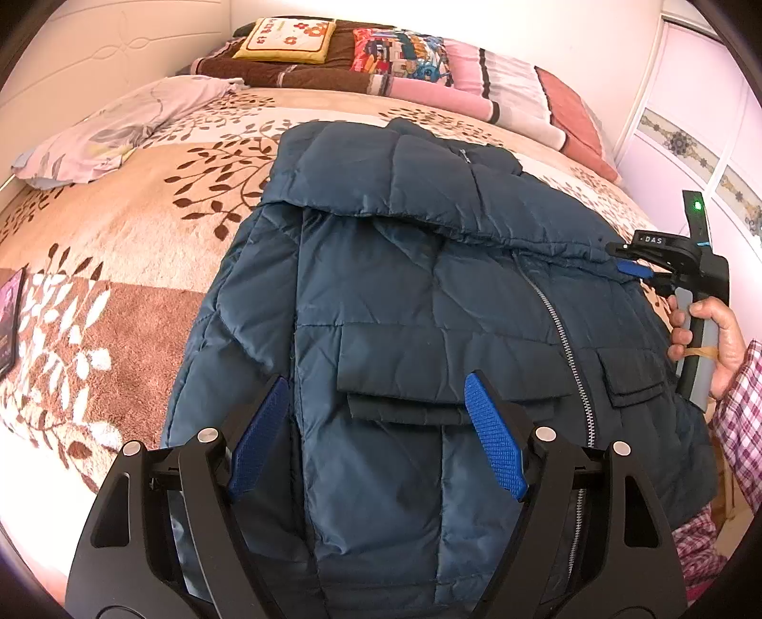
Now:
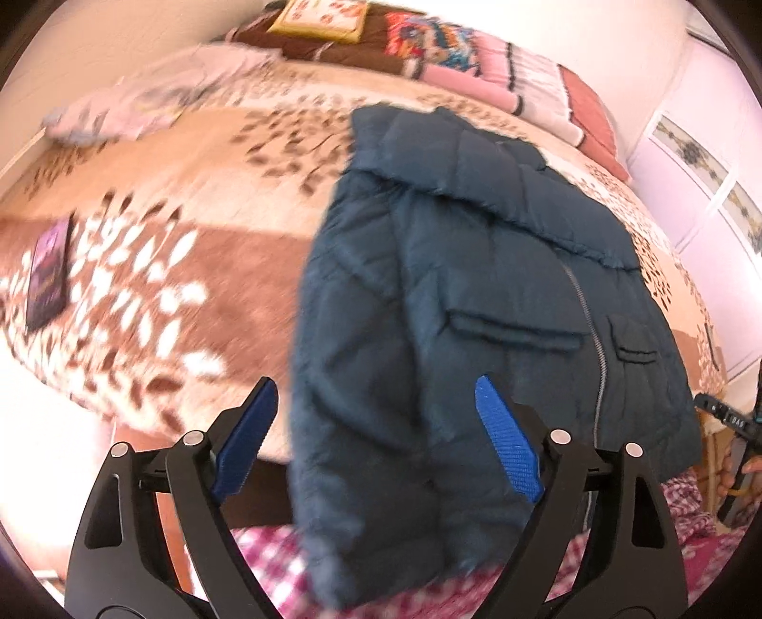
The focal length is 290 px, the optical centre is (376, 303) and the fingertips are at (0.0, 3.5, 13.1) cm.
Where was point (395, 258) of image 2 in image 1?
[287, 315]
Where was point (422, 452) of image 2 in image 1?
[306, 562]
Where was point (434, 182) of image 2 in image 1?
[359, 201]
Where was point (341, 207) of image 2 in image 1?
[240, 252]
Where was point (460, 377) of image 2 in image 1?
[355, 478]
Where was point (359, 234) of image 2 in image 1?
[248, 287]
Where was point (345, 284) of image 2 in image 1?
[218, 355]
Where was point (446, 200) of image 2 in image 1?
[375, 222]
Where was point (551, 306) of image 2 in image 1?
[512, 352]
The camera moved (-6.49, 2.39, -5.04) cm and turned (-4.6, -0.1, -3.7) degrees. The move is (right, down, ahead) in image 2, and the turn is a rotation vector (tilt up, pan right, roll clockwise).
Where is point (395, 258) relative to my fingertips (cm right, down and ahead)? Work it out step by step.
In image 1: (287, 315)
Lens distortion: small
Corrected for the turn = (287, 315) rotated by (4.6, 0.1, 3.7) degrees = (288, 286)
Disparity in x = 288 − 395 = -107 px
Pixels from centre = 288 − 376 = -88 px
Depth = (focal length × move right − pixels from centre × move ahead) / disparity = (290 × (-6.49) − (-88) × (-5.04)) / (-107) = (-1882.1 − 443.52) / (-107) = -2325.62 / (-107) = 21.7 cm
Right of the camera = (x − centre x) × depth / focal length = (395 − 376) × 21.7 / 290 = 1.4 cm
Down from the camera = (y − centre y) × depth / focal length = (258 − 303) × 21.7 / 290 = -3.4 cm
From the fingertips = (right, down, depth) − fingertips = (1.4, -3.4, 21.7) − (0.0, 3.5, 13.1) = (1.4, -6.9, 8.6) cm
Between the fingers? no
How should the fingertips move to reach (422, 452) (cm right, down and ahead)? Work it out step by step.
In image 1: (306, 562)
Lens distortion: too large to triangulate
Depth ≈ 15.2 cm
Right of the camera ≈ 2.7 cm
Down from the camera ≈ 8.7 cm
From the fingertips = (right, down, depth) − fingertips = (2.7, 8.7, 15.2) − (0.0, 3.5, 13.1) = (2.7, 5.2, 2.1) cm
Between the fingers? no
